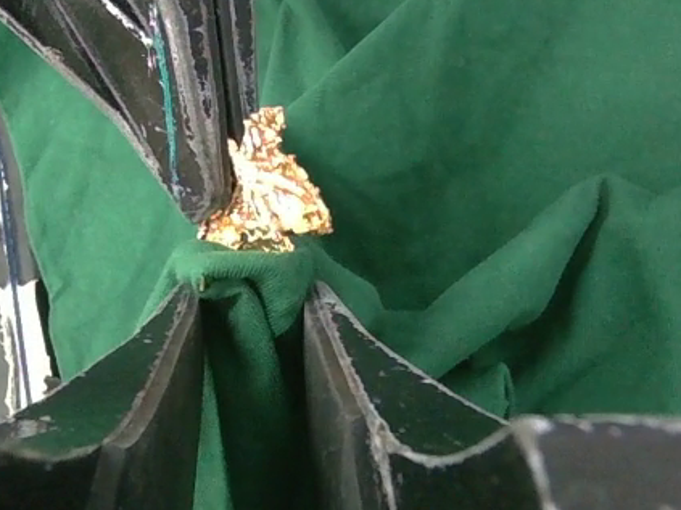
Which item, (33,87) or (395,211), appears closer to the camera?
(395,211)

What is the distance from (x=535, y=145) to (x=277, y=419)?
15.5cm

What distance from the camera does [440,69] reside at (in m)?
0.252

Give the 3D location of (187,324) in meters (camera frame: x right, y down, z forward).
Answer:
(-0.026, 0.012, 0.116)

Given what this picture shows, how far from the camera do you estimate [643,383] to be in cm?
19.9

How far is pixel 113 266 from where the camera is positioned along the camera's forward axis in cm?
29.4

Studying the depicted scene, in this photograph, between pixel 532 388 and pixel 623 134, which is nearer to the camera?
pixel 532 388

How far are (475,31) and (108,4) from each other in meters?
0.159

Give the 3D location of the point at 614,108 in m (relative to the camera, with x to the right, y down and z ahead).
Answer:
(0.091, -0.050, 0.244)

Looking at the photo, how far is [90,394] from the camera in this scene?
0.275ft

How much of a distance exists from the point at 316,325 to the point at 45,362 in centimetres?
22.2

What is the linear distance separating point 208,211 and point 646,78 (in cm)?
17.3

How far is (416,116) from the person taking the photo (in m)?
0.252

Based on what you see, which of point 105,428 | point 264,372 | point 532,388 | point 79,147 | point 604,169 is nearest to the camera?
point 105,428

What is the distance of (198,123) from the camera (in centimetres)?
12.8

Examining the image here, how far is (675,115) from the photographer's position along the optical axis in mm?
237

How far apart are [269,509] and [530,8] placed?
7.80 inches

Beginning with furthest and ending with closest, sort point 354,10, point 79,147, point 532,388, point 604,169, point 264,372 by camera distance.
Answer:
point 79,147 → point 354,10 → point 604,169 → point 532,388 → point 264,372

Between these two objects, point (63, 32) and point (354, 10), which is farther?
point (354, 10)

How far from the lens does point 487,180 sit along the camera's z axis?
0.816 ft

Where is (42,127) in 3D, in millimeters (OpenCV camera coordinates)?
(-148, -63, 329)

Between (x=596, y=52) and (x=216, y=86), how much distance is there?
171 mm

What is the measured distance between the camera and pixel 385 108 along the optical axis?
252 mm
